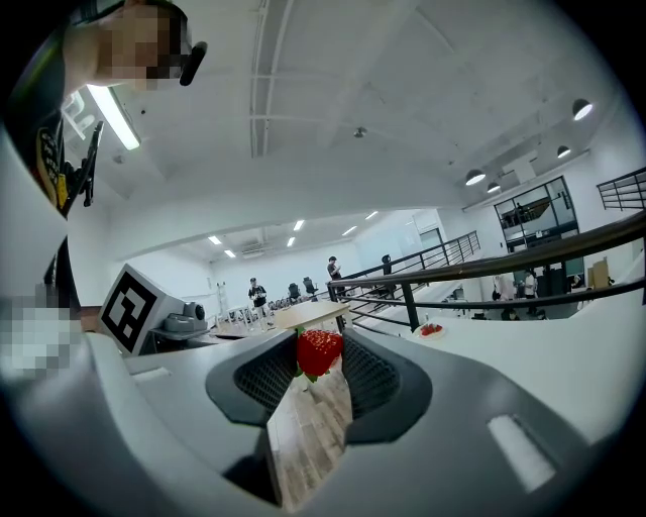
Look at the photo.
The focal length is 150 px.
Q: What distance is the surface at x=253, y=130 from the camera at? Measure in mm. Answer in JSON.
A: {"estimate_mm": 1750}
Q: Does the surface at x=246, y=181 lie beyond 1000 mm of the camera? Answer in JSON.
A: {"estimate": true}
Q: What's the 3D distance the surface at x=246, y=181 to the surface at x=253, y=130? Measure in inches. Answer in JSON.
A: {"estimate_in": 31.6}
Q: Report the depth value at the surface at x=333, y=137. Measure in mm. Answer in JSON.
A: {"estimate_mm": 2586}
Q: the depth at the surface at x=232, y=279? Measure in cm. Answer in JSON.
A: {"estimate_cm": 592.4}
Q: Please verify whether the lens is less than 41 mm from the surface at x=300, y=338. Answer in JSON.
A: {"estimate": false}
